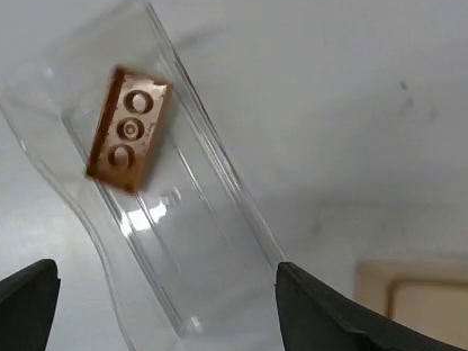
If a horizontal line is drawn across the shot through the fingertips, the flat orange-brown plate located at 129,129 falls above it.
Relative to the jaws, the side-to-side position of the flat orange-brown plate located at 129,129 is 2.3 cm to the left.
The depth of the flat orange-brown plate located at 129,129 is 23.8 cm.
